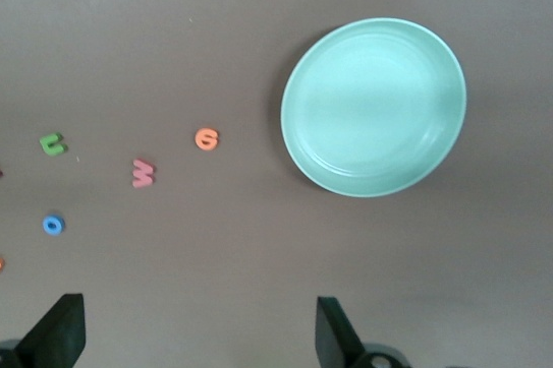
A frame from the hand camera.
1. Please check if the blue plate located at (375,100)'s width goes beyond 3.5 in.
yes
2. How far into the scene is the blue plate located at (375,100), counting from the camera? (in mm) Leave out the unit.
445
